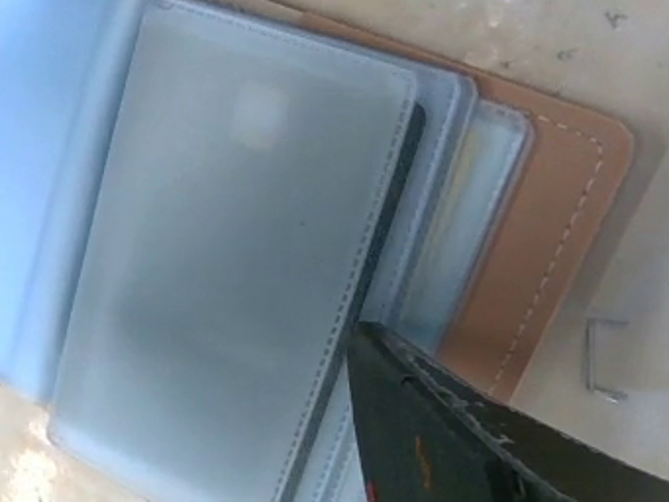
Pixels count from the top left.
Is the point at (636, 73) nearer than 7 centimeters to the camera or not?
no

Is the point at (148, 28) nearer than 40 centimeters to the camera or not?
yes

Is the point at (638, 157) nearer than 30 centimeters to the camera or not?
yes

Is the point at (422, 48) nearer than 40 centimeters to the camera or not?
yes

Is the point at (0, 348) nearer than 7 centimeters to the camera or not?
no

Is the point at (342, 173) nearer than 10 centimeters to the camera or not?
no

